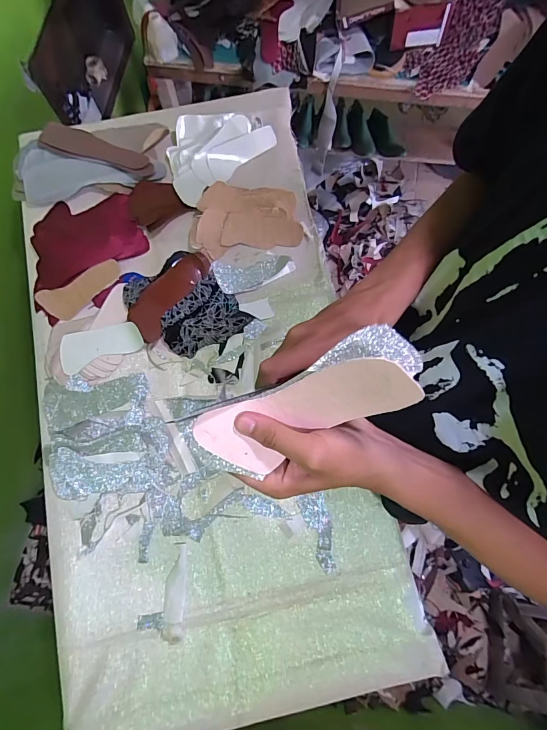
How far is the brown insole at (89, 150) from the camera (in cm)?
79.8
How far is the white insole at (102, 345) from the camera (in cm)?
70.8
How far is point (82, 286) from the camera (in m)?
0.73
